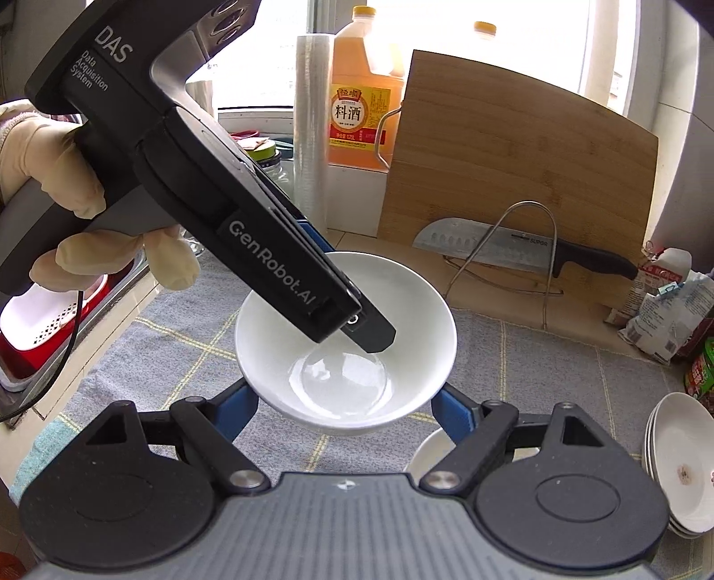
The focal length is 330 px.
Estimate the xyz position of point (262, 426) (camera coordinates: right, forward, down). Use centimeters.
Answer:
(-7.0, 26.3, 10.2)

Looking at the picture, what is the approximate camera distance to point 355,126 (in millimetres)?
408

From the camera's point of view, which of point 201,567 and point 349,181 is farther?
point 349,181

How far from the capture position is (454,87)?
1.028 ft

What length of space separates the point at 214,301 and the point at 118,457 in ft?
1.128

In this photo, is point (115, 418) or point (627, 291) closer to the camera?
point (115, 418)

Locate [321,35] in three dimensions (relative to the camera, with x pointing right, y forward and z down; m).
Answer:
(-0.027, 0.283, -0.306)

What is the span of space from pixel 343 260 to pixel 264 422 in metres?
0.170

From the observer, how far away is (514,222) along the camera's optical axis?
0.338m

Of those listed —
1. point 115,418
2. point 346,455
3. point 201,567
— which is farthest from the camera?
point 346,455

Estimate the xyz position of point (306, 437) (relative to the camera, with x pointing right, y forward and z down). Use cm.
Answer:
(-3.2, 26.2, 11.0)

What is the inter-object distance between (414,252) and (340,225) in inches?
4.84

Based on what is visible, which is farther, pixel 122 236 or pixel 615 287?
pixel 615 287

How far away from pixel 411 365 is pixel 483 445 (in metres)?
0.081

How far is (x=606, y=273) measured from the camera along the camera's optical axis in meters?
0.310

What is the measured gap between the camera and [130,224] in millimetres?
102

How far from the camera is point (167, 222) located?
106 mm

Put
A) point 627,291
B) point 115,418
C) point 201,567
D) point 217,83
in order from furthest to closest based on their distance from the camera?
point 217,83 → point 627,291 → point 115,418 → point 201,567

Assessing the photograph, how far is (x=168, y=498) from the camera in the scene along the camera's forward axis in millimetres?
45

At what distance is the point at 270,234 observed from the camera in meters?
0.083

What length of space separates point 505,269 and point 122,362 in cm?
44.7

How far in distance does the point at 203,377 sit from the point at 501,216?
0.364 meters

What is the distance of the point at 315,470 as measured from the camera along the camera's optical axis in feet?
0.787
